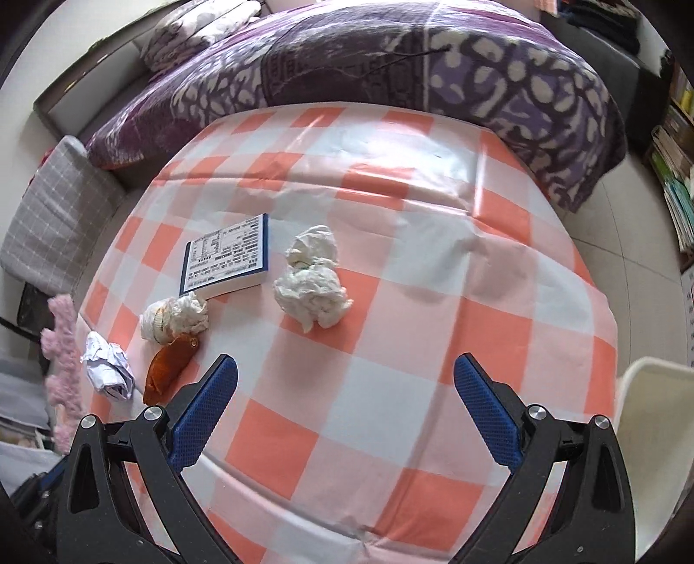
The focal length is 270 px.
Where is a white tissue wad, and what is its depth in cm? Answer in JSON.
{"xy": [309, 292], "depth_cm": 15.8}
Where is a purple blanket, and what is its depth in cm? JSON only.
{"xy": [374, 57], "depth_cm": 26.4}
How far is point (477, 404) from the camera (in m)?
0.085
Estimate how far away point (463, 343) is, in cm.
15.4
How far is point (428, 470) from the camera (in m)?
0.127
